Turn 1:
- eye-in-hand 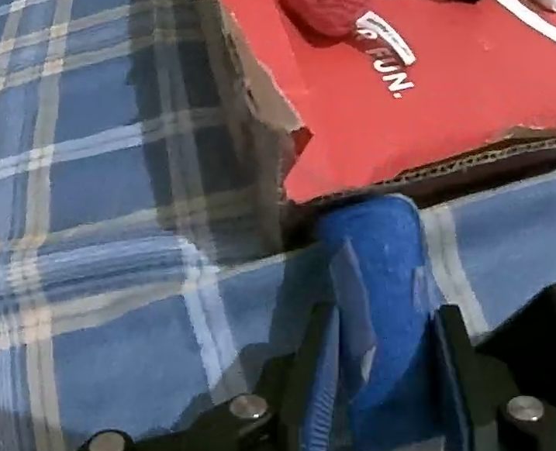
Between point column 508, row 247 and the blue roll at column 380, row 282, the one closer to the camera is the blue roll at column 380, row 282.
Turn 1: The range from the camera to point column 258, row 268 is 6.2 inches.
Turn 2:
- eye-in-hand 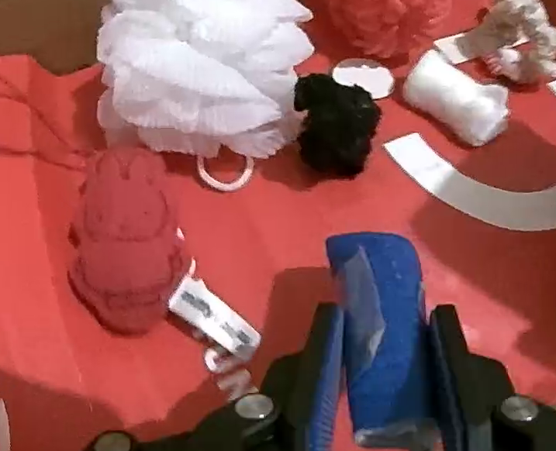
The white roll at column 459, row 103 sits 8.0 inches from the camera.
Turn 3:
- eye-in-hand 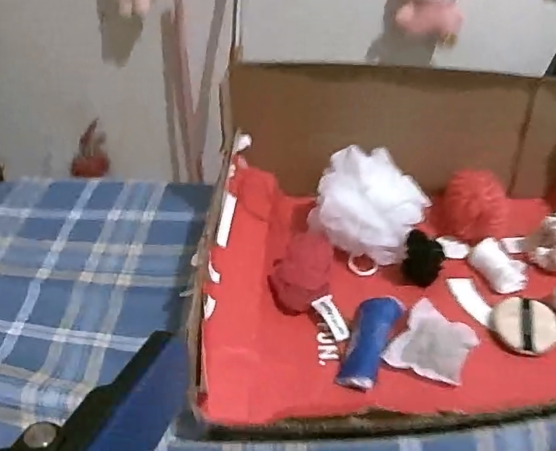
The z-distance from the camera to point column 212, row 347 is 11.8 inches.
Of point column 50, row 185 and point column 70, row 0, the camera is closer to point column 50, row 185.
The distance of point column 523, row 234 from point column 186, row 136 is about 44.9 inches.
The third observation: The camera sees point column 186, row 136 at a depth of 55.0 inches.
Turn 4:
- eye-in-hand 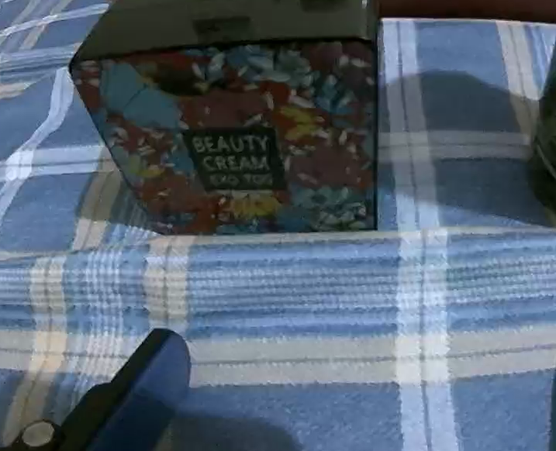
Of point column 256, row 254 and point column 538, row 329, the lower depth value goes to point column 538, row 329.
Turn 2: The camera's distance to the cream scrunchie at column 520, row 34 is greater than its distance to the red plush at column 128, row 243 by 2.1 inches.
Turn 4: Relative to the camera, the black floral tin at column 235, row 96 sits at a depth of 3.8 inches.
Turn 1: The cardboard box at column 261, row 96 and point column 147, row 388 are 3.8 inches apart.
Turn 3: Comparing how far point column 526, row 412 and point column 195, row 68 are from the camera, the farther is point column 195, row 68.
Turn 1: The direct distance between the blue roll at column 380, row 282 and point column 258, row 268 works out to 2.0 inches.
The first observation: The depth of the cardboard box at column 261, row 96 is 5.0 inches.
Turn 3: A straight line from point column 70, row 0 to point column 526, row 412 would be 55.6 inches long.
